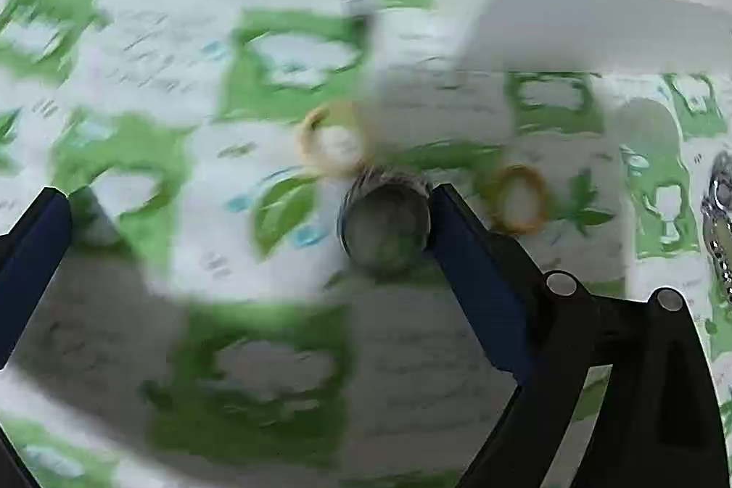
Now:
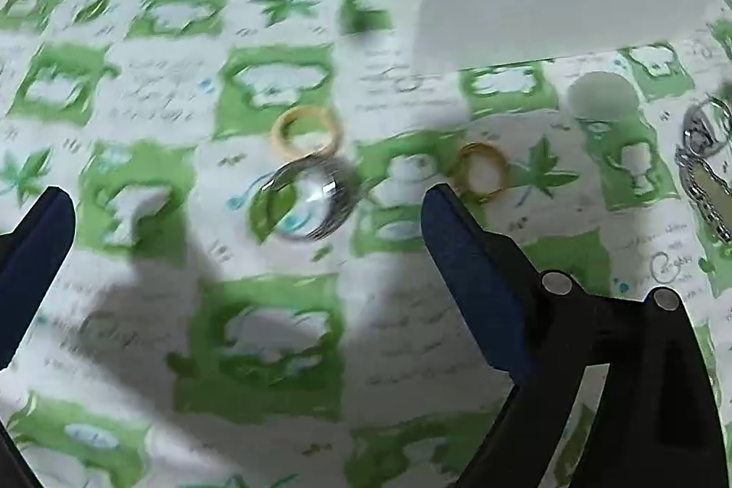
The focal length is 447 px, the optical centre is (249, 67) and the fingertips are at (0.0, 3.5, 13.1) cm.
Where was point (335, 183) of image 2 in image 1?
[360, 195]
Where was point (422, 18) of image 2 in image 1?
[488, 7]
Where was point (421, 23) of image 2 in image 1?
[483, 12]
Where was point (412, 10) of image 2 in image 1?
out of view
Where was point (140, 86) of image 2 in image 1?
[132, 42]
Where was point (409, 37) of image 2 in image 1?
[460, 24]
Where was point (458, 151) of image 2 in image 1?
[499, 172]
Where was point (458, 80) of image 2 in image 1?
[504, 83]
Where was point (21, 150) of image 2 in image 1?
out of view
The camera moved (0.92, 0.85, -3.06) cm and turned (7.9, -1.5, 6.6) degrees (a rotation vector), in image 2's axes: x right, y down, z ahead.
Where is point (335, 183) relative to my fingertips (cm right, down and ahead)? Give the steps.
Same point in image 1: (360, 195)
Lens distortion: small
Corrected for the turn = (360, 195) rotated by (-7.9, 1.5, -6.6) degrees = (397, 251)
Parallax in y = 251 - 183 = 68 px
Pixels from centre = 251 - 67 = 184 px
Depth = (focal length * move down - pixels from centre * move ahead) / parallax = (447 * 0.85 - 184 * (-3.06)) / 68 = (379.95 - (-563.04)) / 68 = 942.99 / 68 = 13.9 cm
Right of the camera ≈ 2.8 cm
Down from the camera ≈ 3.7 cm
From the fingertips = (right, down, depth) - fingertips = (2.8, 3.7, 13.9) - (0.0, 3.5, 13.1) = (2.8, 0.2, 0.8) cm
Between the fingers? maybe
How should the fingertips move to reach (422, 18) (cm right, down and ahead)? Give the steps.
Same point in image 1: (488, 7)
Lens distortion: too large to triangulate
Depth ≈ 14.6 cm
Right of the camera ≈ 6.0 cm
Down from the camera ≈ -1.7 cm
From the fingertips = (right, down, depth) - fingertips = (6.0, -1.7, 14.6) - (0.0, 3.5, 13.1) = (6.0, -5.2, 1.5) cm
Between the fingers? no
